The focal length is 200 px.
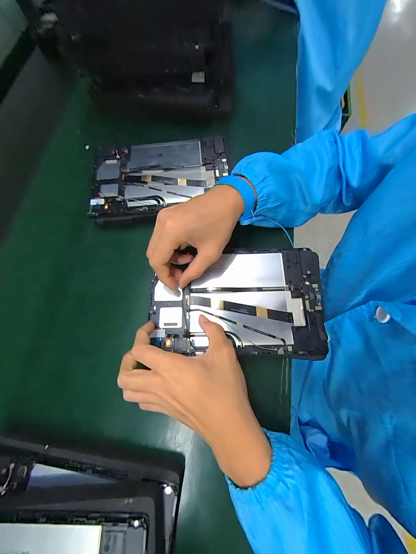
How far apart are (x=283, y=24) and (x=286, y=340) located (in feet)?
2.766

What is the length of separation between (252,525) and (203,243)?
0.273 meters

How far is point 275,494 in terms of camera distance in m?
0.169

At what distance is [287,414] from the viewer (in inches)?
10.27

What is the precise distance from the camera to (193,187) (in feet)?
1.124

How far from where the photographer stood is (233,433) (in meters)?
0.192

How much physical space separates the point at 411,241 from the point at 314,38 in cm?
64.3

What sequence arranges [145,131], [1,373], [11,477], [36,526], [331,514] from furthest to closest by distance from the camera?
[145,131] > [1,373] > [11,477] > [36,526] > [331,514]

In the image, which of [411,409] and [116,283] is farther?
[116,283]

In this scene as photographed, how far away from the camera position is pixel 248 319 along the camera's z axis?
0.276 metres

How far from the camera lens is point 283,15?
1.733ft

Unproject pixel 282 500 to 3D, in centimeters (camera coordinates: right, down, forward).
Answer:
(6.3, 18.8, 16.7)

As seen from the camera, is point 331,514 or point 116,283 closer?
point 331,514

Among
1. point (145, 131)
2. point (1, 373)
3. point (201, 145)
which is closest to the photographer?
point (1, 373)

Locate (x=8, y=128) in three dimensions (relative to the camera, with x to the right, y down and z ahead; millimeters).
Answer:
(-493, -368, 493)

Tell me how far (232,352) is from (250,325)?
0.179 ft

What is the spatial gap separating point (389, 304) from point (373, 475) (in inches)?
7.51

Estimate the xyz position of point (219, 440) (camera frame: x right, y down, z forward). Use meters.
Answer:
(0.011, 0.157, 0.190)

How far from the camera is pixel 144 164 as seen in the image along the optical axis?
357 mm

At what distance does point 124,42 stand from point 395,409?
0.652m

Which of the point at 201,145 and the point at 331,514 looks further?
the point at 201,145

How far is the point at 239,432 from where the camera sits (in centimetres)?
19.3

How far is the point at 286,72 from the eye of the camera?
0.694 meters
